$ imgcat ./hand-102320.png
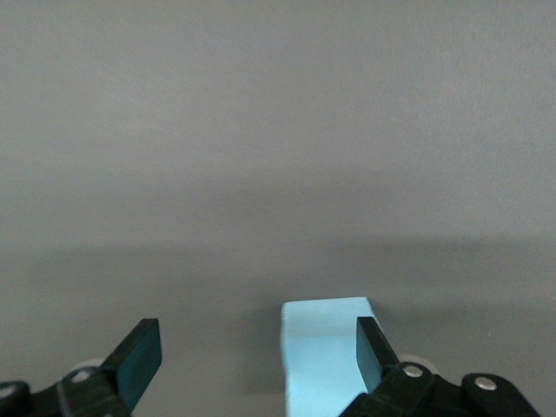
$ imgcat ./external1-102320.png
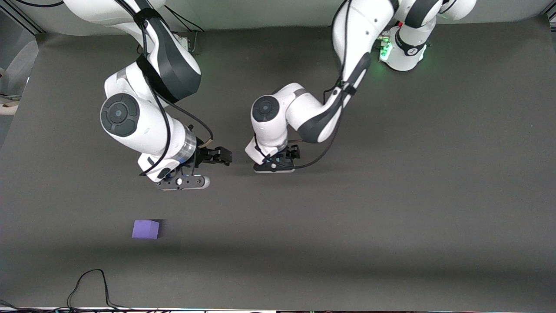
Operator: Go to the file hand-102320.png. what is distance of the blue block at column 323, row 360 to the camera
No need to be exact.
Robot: 22cm
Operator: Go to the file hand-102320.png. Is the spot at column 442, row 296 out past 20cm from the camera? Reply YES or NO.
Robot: YES
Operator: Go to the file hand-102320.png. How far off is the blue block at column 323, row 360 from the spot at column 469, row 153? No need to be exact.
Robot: 18cm
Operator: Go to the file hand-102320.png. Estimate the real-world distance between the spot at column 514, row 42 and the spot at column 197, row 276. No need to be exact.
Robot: 28cm
